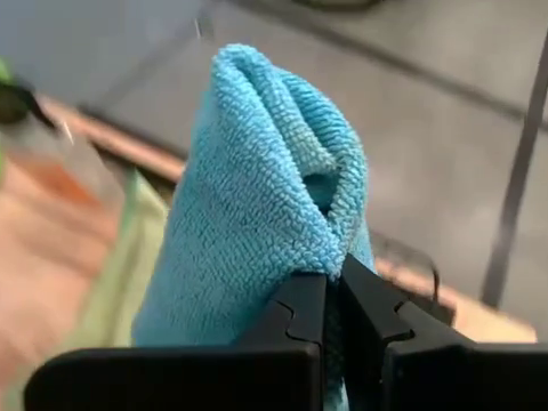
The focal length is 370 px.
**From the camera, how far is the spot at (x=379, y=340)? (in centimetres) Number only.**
6.0

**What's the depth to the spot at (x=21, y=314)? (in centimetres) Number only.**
43.9

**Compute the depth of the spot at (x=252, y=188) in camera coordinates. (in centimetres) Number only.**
9.5

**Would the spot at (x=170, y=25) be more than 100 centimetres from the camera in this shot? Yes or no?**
Yes

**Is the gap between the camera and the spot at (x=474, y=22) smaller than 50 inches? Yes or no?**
No

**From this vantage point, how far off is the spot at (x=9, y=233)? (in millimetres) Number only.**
476

